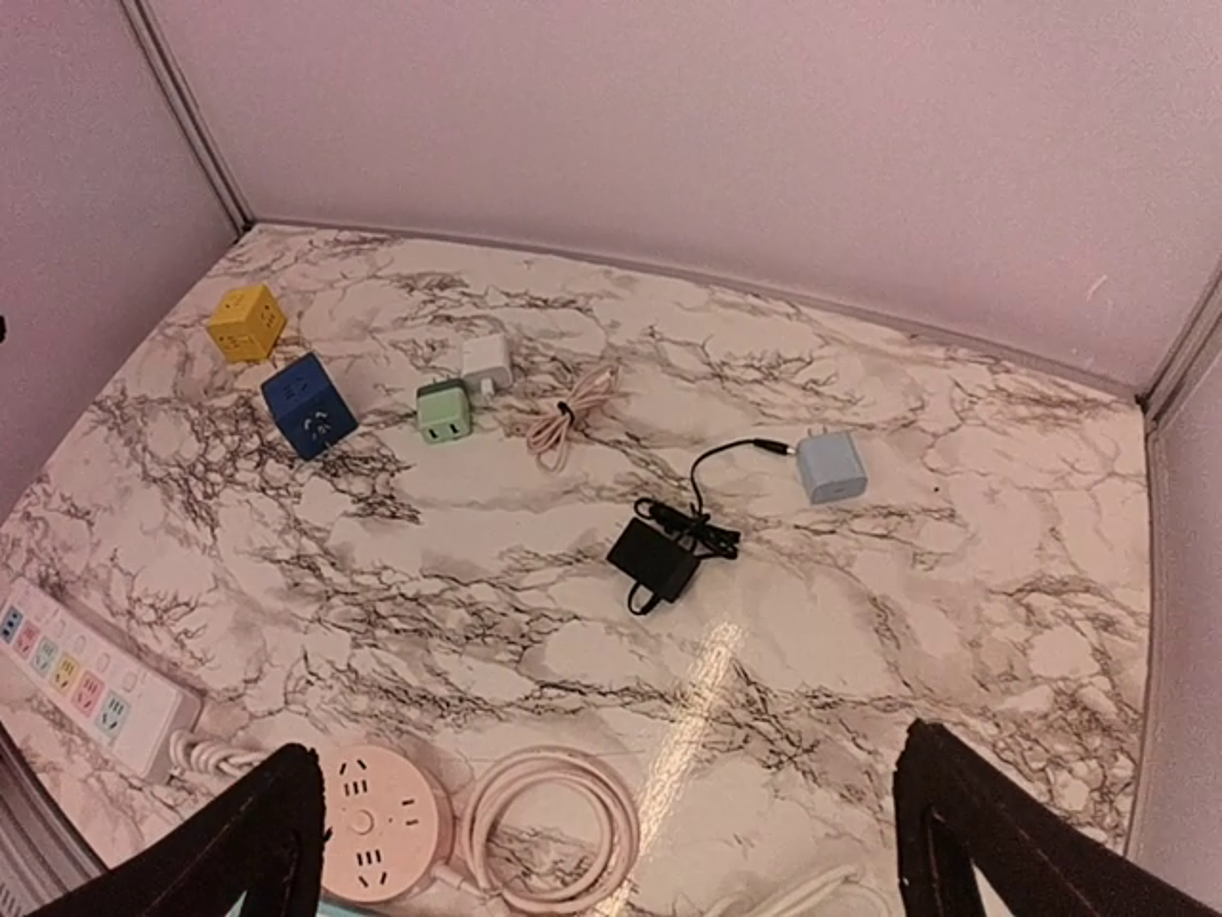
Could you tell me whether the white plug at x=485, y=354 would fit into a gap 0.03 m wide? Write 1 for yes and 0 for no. 0
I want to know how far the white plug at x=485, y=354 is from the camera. 0.557 m
